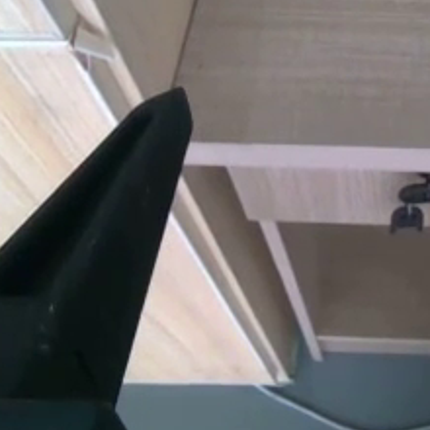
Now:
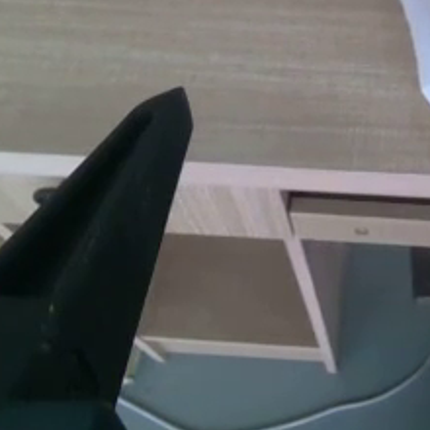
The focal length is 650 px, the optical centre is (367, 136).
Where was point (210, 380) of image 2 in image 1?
[371, 379]
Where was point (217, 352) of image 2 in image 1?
[378, 351]
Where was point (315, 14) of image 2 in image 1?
out of view
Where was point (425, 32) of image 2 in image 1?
out of view
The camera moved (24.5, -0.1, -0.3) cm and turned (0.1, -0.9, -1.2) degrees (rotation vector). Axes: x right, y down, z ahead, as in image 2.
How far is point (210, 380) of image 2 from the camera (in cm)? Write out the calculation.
Match in image 1: (371, 379)
Lens distortion: small
With the camera's turn undone = (371, 379) rotated by (-0.1, 0.9, 1.2) degrees = (376, 380)
Shift in x = 376 - 210 = 166 px
Pixels from centre = 376 - 367 = 9 px
Depth = (focal length · move right - pixels from centre · move ahead) / shift = (650 · 24.5 - 9 · (-0.3)) / 166 = (15925 - (-2.7)) / 166 = 15927.7 / 166 = 96.0 cm
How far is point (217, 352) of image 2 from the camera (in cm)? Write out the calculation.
Match in image 1: (378, 351)
Lens distortion: small
With the camera's turn undone = (378, 351) rotated by (-0.1, 0.9, 1.2) degrees = (384, 353)
Shift in x = 384 - 217 = 167 px
Pixels from centre = 384 - 367 = 17 px
Depth = (focal length · move right - pixels from centre · move ahead) / shift = (650 · 24.5 - 17 · (-0.3)) / 167 = (15925 - (-5.1)) / 167 = 15930.1 / 167 = 95.4 cm
